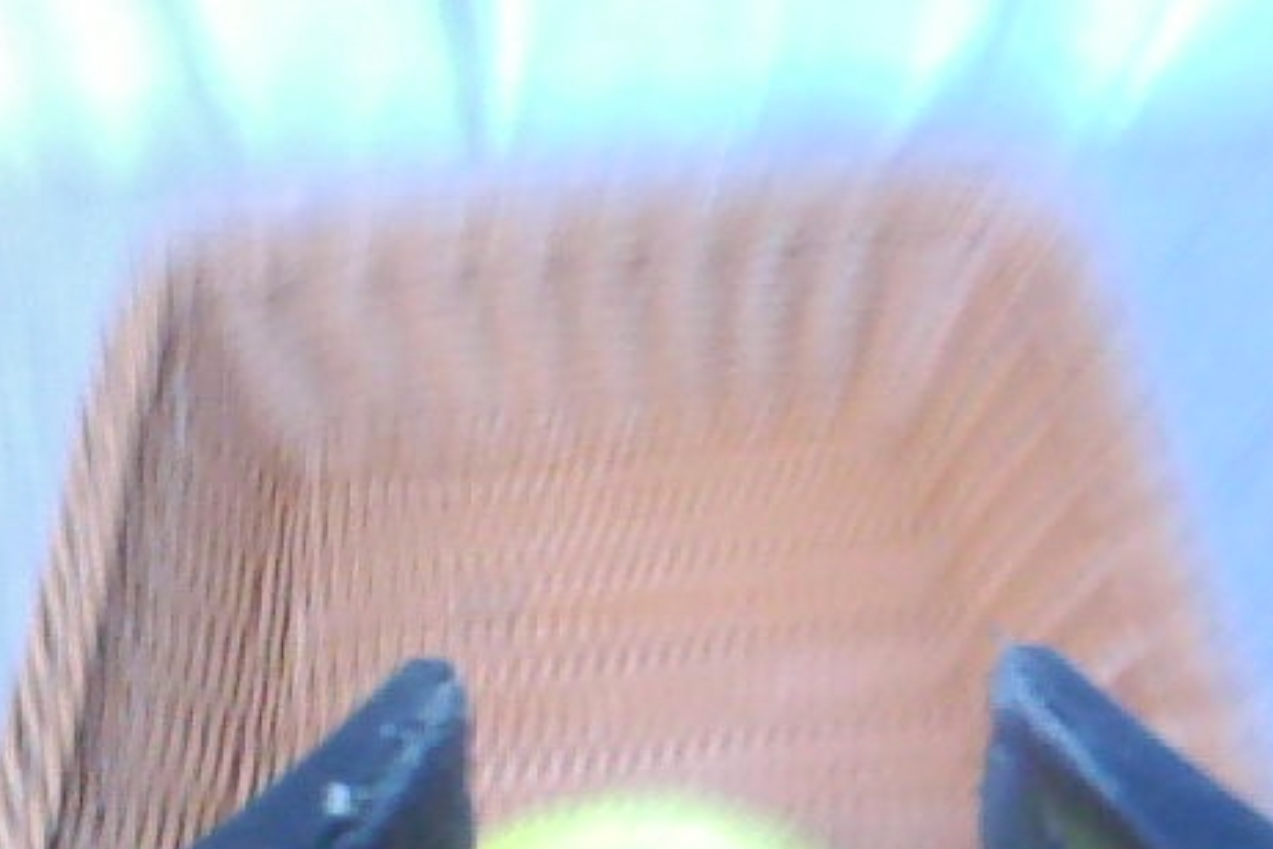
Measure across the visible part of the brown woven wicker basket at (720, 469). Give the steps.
Real size ≈ 24.3 cm
Opposite edges: (64, 511), (1226, 698)
Size in pixels = √((1226 - 64)² + (698 - 511)²) = 1177 px
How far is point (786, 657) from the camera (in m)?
0.335
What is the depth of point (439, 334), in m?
0.360
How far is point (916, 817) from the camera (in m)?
0.311
